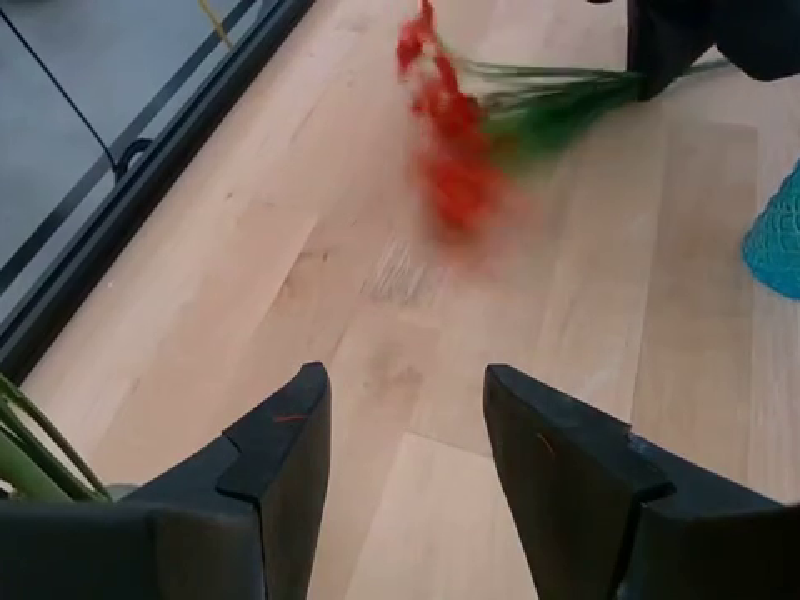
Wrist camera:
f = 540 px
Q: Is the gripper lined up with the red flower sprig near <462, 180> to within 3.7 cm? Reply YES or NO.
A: NO
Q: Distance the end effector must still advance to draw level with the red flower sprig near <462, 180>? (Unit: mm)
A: 249
